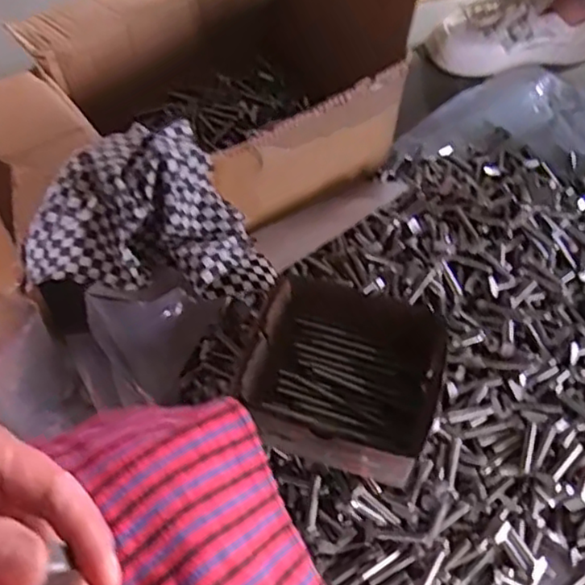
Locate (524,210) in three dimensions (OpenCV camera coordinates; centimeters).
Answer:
(25.2, -8.9, 70.0)

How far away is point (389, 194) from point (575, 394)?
290mm

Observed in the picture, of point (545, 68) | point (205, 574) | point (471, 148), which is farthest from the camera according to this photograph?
point (545, 68)

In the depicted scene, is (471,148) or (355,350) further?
(471,148)

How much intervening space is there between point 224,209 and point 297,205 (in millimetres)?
178

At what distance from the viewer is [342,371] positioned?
1.926ft

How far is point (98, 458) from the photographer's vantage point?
283 millimetres

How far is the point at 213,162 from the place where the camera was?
0.608 m

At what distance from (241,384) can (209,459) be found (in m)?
0.217

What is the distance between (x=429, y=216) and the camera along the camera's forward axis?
2.383 ft

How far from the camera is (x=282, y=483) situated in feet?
1.943

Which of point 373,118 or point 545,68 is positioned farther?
point 545,68

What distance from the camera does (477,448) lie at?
0.593 m

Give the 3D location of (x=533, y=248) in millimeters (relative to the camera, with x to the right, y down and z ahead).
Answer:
(256, -47, 691)

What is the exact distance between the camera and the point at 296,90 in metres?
0.847

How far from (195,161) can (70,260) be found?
146 millimetres

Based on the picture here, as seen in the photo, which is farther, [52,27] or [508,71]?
[508,71]

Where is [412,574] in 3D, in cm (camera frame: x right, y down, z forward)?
(10.3, 24.2, 56.4)

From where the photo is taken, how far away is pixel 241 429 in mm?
312

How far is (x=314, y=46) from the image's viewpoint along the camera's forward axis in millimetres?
800

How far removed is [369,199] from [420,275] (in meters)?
0.137

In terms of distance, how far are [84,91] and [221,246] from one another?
373 millimetres

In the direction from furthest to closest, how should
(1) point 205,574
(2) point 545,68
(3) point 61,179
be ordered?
(2) point 545,68, (3) point 61,179, (1) point 205,574
